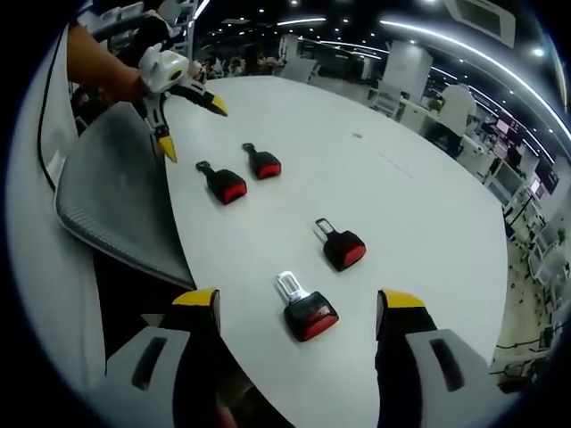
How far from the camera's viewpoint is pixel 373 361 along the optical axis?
169 millimetres

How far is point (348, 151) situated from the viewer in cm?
54.6

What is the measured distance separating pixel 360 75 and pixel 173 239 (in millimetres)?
4298

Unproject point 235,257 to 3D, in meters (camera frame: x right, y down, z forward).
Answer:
(-0.077, 0.060, 0.255)

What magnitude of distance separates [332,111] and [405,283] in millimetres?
829

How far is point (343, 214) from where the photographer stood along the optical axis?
35.0cm

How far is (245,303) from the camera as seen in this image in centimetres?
21.1

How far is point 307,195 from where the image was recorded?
372 millimetres

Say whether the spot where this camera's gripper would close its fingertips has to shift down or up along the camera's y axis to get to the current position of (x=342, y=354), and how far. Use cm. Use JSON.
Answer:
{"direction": "down", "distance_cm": 10.8}

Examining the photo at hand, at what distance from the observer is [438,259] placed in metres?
0.303

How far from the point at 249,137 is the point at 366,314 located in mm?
506

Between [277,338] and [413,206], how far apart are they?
435 millimetres

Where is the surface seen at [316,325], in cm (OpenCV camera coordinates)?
(2.9, 12.4, 18.5)

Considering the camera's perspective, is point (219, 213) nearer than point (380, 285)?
No

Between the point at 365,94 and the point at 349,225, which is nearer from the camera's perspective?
the point at 349,225

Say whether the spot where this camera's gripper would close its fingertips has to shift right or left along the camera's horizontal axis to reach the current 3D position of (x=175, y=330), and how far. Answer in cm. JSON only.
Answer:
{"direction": "left", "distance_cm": 5.3}

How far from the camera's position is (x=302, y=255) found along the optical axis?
10.79 inches

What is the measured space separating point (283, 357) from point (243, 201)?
0.262 m

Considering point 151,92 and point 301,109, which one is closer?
point 151,92

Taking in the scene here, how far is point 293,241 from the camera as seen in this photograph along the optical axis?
29.0 centimetres

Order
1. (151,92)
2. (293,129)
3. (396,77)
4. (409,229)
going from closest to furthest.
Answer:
1. (151,92)
2. (409,229)
3. (293,129)
4. (396,77)

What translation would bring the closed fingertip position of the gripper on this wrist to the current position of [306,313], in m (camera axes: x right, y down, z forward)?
(0.014, 0.050, 0.067)

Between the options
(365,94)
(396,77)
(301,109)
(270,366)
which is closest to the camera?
(270,366)

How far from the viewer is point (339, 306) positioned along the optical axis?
0.735 feet

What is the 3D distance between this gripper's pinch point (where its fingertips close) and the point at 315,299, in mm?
94

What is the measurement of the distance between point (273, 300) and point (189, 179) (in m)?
0.298

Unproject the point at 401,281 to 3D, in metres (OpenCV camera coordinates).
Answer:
(0.184, 0.111, 0.260)
